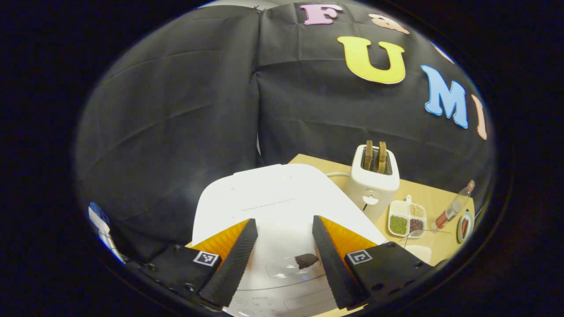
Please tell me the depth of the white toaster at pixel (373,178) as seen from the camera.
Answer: roughly 0.291 m
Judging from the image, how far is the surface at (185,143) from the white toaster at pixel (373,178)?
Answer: roughly 0.773 m
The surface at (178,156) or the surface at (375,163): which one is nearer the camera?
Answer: the surface at (375,163)
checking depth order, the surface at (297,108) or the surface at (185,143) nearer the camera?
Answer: the surface at (185,143)
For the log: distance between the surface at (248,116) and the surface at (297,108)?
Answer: roughly 0.290 m
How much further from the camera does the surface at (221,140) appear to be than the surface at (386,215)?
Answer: roughly 0.365 m
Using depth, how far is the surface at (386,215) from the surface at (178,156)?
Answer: roughly 0.927 m
